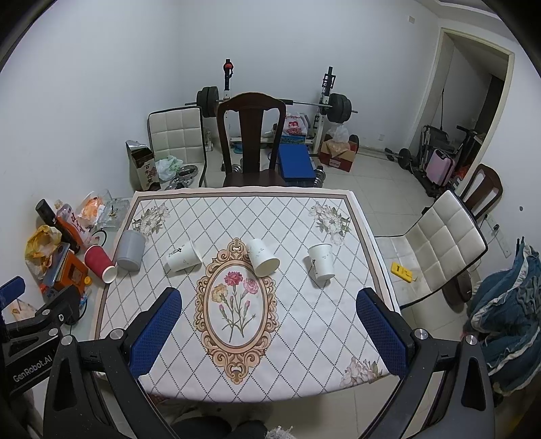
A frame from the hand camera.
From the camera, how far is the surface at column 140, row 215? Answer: ~69.1 centimeters
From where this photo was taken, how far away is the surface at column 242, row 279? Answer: ~57.0 centimeters
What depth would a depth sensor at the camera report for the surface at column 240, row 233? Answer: ~66.8 centimeters
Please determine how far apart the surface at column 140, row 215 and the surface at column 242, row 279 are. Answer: ~47.8 centimeters
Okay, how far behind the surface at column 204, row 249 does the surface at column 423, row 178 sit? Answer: ~167.2 centimeters
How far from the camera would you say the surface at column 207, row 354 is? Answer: ~42.9 centimeters
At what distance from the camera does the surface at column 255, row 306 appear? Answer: ~52.3 centimeters
